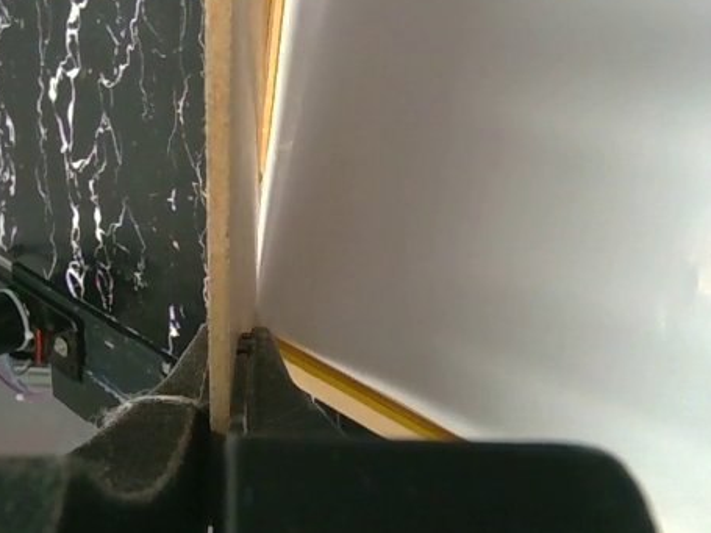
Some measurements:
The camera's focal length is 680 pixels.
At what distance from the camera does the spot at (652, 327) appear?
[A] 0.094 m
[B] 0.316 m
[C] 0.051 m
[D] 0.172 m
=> [B] 0.316 m
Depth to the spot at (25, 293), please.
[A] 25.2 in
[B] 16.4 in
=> [A] 25.2 in
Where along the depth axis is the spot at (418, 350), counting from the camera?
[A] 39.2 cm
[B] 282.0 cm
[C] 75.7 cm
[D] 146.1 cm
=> [A] 39.2 cm
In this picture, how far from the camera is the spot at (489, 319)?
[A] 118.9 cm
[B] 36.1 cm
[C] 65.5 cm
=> [B] 36.1 cm
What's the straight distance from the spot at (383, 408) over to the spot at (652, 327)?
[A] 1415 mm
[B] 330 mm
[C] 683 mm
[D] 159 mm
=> [D] 159 mm
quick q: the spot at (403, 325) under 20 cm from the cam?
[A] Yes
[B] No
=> [B] No
